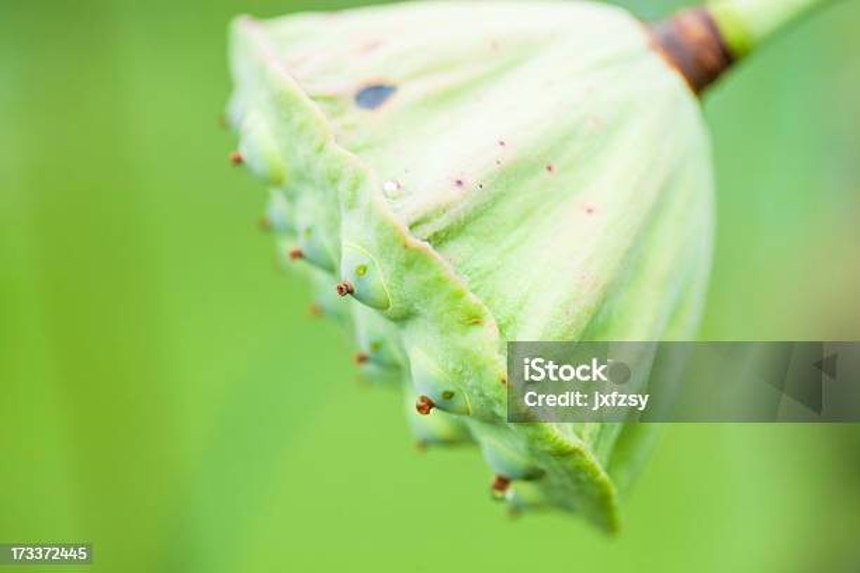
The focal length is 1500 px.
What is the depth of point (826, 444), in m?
0.287
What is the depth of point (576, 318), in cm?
20.7
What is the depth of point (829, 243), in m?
0.289
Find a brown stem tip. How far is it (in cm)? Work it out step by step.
Pixel: (693, 47)
Edge pixels: (669, 18), (718, 77)
Apparent span = √((718 − 669)² + (77 − 18)²) = 77 px
True span ≈ 1.2 cm
Depth = focal length × true span ÷ apparent span = 1500 × 1.2 ÷ 77 = 23.4 cm
